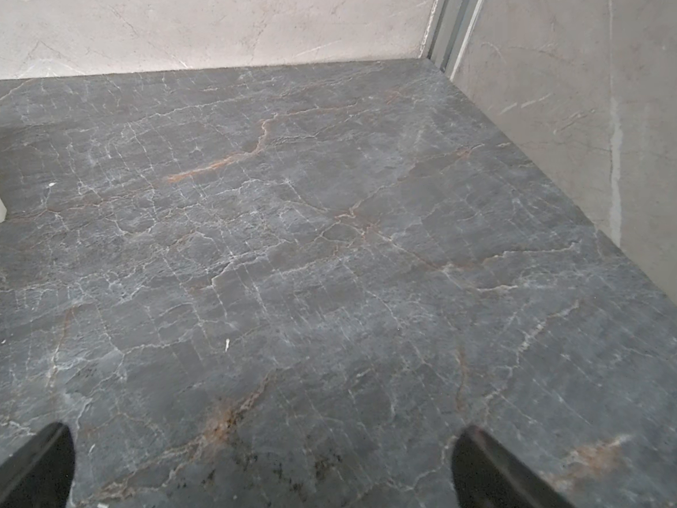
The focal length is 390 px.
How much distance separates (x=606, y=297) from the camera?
0.26 metres

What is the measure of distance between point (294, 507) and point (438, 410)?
0.08 m

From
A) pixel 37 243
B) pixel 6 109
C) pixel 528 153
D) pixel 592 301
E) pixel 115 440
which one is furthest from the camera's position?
pixel 528 153

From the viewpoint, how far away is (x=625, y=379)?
9.01 inches

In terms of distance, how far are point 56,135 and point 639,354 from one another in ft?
1.34

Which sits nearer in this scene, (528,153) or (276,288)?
(276,288)

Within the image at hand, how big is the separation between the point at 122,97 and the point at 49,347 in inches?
9.29

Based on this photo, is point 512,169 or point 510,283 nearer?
point 510,283

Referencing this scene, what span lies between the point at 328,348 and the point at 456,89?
0.32 m

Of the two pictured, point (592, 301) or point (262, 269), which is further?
point (592, 301)

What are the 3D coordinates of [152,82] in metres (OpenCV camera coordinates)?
(-0.184, -0.159, 0.347)

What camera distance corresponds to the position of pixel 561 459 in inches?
7.74

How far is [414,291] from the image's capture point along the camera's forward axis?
9.47 inches

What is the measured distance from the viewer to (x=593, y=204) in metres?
0.35

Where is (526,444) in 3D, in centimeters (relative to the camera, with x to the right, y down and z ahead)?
(8.0, 7.8, 19.8)

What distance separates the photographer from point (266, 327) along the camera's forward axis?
20.8 centimetres

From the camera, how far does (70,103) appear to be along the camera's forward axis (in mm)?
306

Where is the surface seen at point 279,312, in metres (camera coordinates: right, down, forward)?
(-0.034, 0.030, 0.215)

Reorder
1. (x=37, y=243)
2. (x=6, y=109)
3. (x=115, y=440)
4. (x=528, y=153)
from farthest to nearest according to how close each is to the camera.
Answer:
(x=528, y=153) → (x=6, y=109) → (x=37, y=243) → (x=115, y=440)

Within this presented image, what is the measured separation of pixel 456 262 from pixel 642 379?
98mm

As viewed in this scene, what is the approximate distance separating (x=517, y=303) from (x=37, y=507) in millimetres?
237

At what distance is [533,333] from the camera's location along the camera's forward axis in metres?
0.24

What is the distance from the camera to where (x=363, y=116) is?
0.36m
